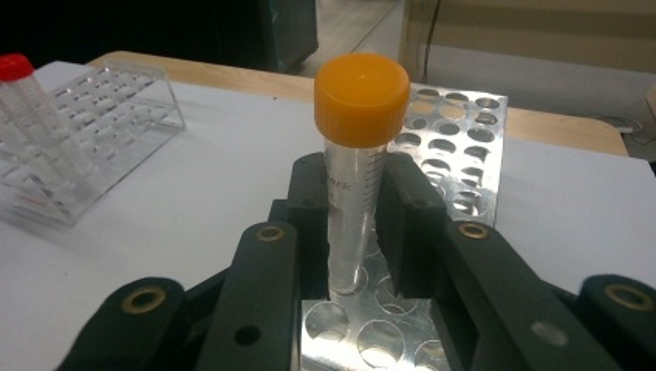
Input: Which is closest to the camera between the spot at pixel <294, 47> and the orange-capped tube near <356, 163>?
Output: orange-capped tube near <356, 163>
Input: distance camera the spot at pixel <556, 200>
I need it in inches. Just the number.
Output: 11
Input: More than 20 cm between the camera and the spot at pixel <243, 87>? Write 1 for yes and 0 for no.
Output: 1
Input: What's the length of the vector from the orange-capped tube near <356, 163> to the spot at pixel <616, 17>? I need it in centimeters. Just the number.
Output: 148
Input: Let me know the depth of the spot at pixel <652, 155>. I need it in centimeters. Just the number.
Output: 136
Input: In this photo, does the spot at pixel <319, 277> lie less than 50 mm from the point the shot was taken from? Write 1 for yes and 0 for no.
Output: 0
